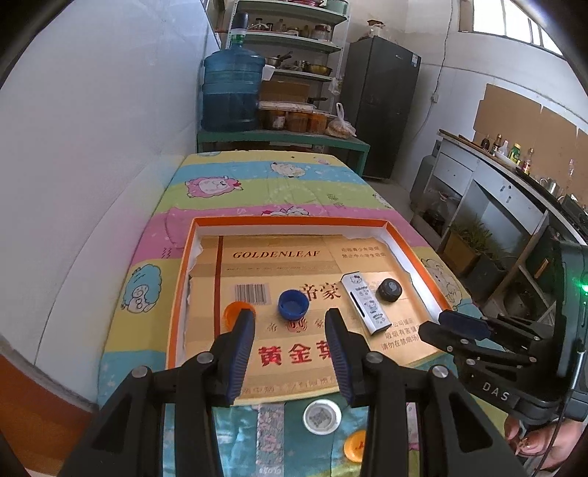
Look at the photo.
What's the camera depth reading for the black round lid? Tell me briefly.
Answer:
Roughly 10.0 inches.
What gripper opening do I need for the blue cap at (293,303)? Answer in a sentence.
Answer:
I'd put it at 1.2 inches.
Quick one: depth of the orange-rimmed box? Tell me briefly.
Answer:
Somewhere near 12.2 inches.
How far away does the dark fridge sit from the point where this was shot? Tell me briefly.
Answer:
About 61.7 inches.
Depth comparison between the white cap at (322,417) and the white cartoon-printed case: which is farther? Answer in a sentence.
Answer:
The white cartoon-printed case is farther.
